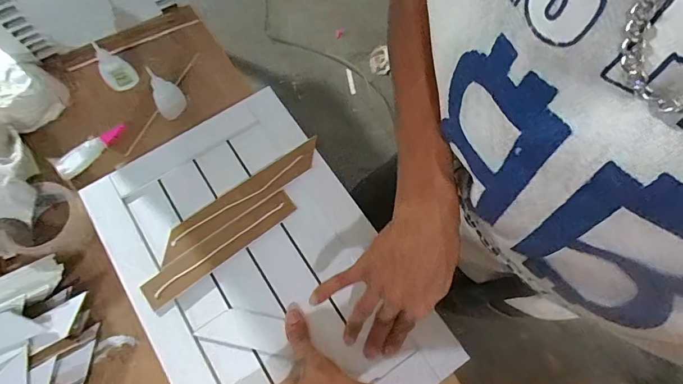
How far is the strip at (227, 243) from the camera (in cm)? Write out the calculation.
Edge pixels: (146, 299), (288, 196)
Actual span ~ 20.4 cm
Span in the image = sqrt((288 - 146)**2 + (299 - 196)**2) = 175 px
Focal length ~ 400 px
Distance = focal length * actual span / span in the image = 400 * 20.4 / 175 = 46.6 cm
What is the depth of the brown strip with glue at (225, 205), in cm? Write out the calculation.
Edge pixels: (165, 249), (315, 147)
Actual span ~ 21.7 cm
Span in the image = sqrt((315 - 165)**2 + (249 - 147)**2) = 181 px
Distance = focal length * actual span / span in the image = 400 * 21.7 / 181 = 48.0 cm
